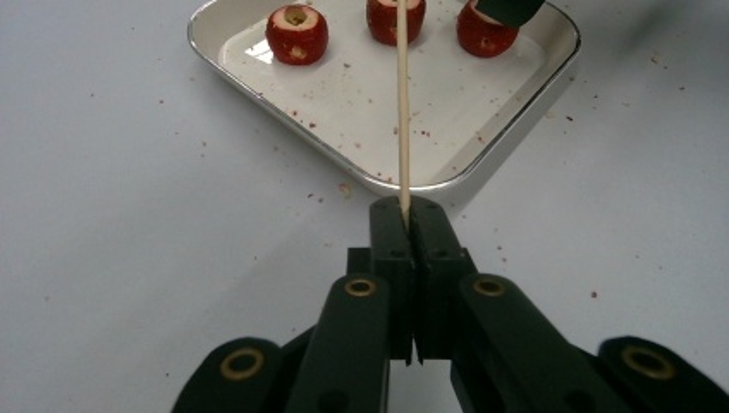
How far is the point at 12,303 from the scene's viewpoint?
0.124m

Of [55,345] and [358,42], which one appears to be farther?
[358,42]

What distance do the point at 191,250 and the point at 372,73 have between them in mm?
116

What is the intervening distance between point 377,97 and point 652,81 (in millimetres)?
149

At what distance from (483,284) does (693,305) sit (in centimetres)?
11.8

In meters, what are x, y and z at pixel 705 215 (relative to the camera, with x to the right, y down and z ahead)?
(0.142, 0.004, 0.154)

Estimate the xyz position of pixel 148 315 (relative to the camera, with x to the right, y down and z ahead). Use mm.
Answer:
(-72, 36, 124)

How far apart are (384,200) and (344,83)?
98mm

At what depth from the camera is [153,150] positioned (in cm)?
15.8

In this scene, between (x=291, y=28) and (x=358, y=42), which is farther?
(x=358, y=42)

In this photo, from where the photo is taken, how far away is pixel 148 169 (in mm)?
153

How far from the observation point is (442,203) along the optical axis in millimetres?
151

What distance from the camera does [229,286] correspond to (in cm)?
13.0

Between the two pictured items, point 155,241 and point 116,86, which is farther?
point 116,86

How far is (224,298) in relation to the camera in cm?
12.8

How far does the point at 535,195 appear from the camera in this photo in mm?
156

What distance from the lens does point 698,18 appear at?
0.746 ft

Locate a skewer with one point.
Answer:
(403, 105)
